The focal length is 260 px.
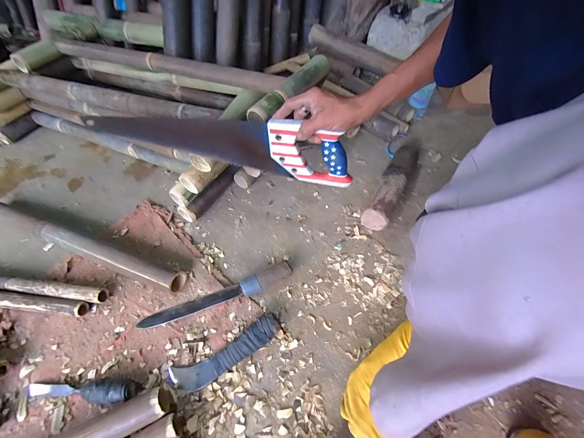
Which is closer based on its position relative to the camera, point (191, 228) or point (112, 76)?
point (191, 228)

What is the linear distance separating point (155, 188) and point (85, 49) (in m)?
0.46

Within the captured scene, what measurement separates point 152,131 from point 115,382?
0.43 m

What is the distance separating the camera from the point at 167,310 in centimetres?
53.5

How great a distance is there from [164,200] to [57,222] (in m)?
0.25

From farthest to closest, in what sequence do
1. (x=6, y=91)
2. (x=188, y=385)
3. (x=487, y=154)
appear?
(x=6, y=91) → (x=188, y=385) → (x=487, y=154)

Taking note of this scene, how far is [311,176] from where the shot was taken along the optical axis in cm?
47.9

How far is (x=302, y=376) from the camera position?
1.536ft

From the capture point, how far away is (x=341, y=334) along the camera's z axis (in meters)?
0.51

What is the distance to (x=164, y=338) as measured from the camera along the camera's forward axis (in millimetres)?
503

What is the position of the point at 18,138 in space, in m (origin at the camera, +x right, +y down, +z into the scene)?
(-0.940, -0.275, 0.905)

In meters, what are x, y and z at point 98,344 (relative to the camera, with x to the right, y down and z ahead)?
(-0.368, 0.239, 0.503)

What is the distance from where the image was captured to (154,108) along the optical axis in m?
0.64

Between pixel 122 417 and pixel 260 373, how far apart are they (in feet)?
0.71

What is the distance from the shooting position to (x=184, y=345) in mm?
485

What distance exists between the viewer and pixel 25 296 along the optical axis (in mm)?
538

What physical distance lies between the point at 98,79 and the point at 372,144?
943 millimetres

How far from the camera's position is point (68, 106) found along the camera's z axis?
0.79m

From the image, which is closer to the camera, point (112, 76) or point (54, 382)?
point (54, 382)

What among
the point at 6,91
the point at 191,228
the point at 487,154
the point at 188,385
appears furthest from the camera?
the point at 6,91

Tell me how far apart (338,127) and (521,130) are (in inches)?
11.51

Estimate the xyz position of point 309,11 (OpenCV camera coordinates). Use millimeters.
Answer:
(66, -790, 1004)

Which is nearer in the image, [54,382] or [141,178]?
[54,382]
